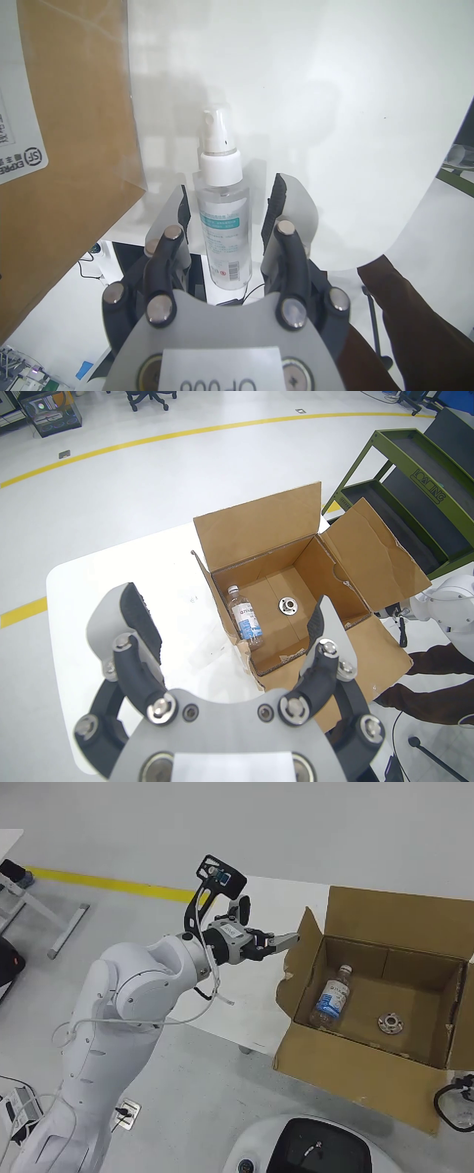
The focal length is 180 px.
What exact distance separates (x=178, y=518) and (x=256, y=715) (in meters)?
1.517

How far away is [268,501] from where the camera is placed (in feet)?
1.178

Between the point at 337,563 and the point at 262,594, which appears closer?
the point at 337,563

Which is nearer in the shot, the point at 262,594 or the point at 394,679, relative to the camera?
the point at 394,679

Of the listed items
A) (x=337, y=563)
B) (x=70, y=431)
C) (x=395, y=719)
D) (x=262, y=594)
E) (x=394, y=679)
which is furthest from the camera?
(x=70, y=431)

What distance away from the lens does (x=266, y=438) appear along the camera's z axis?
1.913 m

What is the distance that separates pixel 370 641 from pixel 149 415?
2926mm

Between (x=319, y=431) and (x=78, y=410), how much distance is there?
285.8cm

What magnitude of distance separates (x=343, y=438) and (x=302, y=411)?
736mm

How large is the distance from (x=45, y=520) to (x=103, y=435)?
1166mm

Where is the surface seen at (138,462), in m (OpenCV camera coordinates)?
(-0.866, -1.188, 1.594)

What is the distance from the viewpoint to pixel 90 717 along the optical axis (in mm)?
65

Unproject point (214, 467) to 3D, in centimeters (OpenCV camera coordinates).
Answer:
(-14.9, -115.3, 165.0)

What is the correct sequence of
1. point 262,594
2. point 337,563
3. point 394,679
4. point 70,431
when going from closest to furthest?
1. point 394,679
2. point 337,563
3. point 262,594
4. point 70,431

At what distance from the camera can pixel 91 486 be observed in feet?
4.719

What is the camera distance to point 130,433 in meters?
1.755

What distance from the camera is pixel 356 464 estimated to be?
2.747 feet

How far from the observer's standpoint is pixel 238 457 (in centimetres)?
174.4

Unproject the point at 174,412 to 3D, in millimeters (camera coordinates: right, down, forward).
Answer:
(-664, -2103, 1968)

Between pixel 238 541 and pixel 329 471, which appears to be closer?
pixel 238 541

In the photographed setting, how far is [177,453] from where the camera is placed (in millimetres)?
1689

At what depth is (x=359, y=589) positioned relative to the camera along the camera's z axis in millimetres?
425

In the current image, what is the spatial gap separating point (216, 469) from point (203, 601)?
161.9cm
